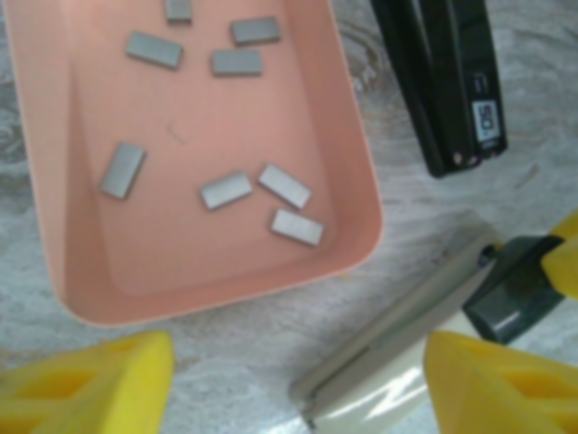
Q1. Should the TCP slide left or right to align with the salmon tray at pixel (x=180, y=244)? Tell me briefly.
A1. Going by the photo, left.

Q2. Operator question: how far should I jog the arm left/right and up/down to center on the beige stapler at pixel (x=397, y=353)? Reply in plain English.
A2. 4.4 cm right and 4.9 cm down in the gripper's own frame.

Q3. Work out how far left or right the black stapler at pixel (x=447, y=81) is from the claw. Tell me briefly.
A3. Should be 7.6 cm right.

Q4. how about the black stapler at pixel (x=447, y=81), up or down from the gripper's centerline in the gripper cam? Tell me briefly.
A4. Up, as the camera sees it.

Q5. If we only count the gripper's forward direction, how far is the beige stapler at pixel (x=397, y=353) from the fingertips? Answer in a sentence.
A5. It's 4.6 cm.

